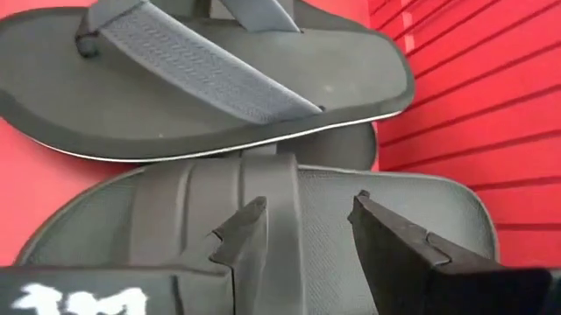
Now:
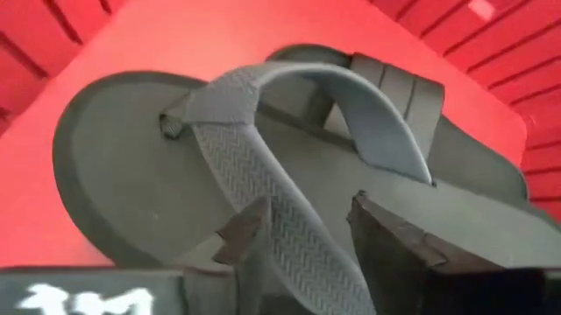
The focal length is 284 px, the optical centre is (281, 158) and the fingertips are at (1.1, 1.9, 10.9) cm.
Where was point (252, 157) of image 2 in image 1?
[165, 29]
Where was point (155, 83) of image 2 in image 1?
[50, 16]
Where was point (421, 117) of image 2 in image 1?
out of view
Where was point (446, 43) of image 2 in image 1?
out of view
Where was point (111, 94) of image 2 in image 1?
[15, 33]
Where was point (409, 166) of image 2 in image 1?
[279, 22]
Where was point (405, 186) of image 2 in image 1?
[283, 39]
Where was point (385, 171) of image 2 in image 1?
[265, 33]
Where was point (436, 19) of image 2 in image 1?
out of view
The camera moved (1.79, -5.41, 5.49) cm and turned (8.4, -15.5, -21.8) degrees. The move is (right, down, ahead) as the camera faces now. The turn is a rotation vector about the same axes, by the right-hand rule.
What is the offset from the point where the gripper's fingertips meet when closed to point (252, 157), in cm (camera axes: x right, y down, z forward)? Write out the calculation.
Same point in image 1: (165, 29)
Lens distortion: small
Corrected for the turn = (165, 29) rotated by (-8.4, 15.5, 21.8) degrees = (292, 64)
Parallax in y = 64 − 157 = -93 px
Pixels from centre = 64 − 158 = -94 px
Depth = (focal length × move down − pixels from centre × move ahead) / parallax = (284 × (-5.41) − (-94) × 5.49) / (-93) = (-1536.44 − (-516.06)) / (-93) = -1020.38 / (-93) = 11.0 cm
Right of the camera = (x − centre x) × depth / focal length = (252 − 281) × 11.0 / 284 = -1.1 cm
Down from the camera = (y − centre y) × depth / focal length = (157 − 158) × 11.0 / 284 = 0.0 cm
Offset = (right, down, depth) − fingertips = (-1.1, 0.0, 11.0) − (1.1, 1.9, 10.9) = (-2.2, -1.9, 0.1) cm
Between the fingers? maybe
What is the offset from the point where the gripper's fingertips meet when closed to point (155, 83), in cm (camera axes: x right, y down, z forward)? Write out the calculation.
Same point in image 1: (50, 16)
Lens distortion: small
Corrected for the turn = (50, 16) rotated by (-8.4, 15.5, 21.8) degrees = (212, 31)
Parallax in x = 212 − 155 = 57 px
Pixels from centre = 212 − 281 = -69 px
Depth = (focal length × move right − pixels from centre × move ahead) / parallax = (284 × 1.79 − (-69) × 5.49) / 57 = (508.36 − (-378.81)) / 57 = 887.17 / 57 = 15.6 cm
Right of the camera = (x − centre x) × depth / focal length = (155 − 281) × 15.6 / 284 = -6.9 cm
Down from the camera = (y − centre y) × depth / focal length = (83 − 158) × 15.6 / 284 = -4.1 cm
Offset = (right, down, depth) − fingertips = (-6.9, -4.1, 15.6) − (1.1, 1.9, 10.9) = (-8.0, -6.0, 4.7) cm
Between the fingers? no
